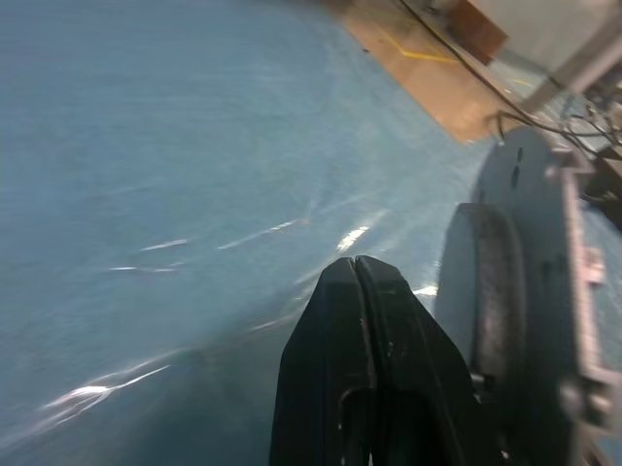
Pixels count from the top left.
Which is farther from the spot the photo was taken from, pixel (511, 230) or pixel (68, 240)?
pixel (68, 240)
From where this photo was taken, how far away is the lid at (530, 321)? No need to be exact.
roughly 8 centimeters
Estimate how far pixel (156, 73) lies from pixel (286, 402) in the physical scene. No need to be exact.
roughly 20 centimeters
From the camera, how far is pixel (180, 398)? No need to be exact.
roughly 11 centimeters
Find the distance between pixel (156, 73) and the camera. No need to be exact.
roughly 21 centimeters
